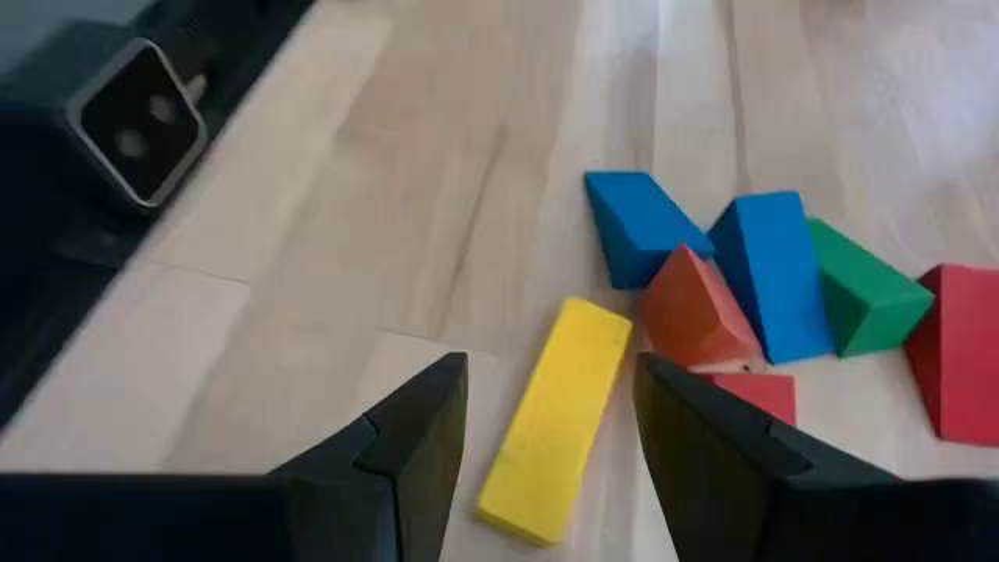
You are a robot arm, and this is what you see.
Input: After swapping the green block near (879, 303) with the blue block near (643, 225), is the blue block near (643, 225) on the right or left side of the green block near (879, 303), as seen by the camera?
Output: right
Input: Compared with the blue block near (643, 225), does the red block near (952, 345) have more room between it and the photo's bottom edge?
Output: no
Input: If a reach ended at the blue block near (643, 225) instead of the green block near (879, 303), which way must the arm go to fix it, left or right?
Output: right
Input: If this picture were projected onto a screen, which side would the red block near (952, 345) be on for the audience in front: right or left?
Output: right
